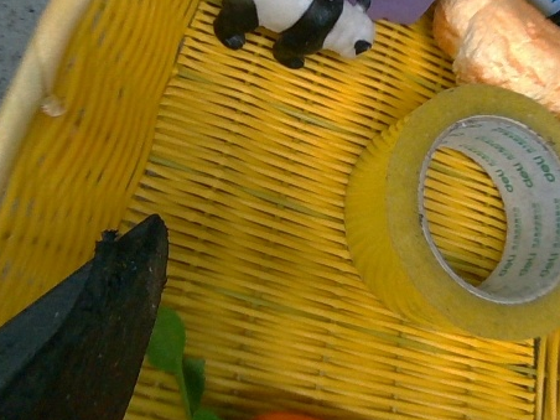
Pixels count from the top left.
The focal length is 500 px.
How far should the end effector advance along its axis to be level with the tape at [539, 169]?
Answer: Approx. 11.9 centimeters.
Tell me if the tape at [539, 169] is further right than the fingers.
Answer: Yes.
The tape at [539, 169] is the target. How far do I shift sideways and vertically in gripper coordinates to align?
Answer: Right by 9.3 centimeters, down by 6.0 centimeters.
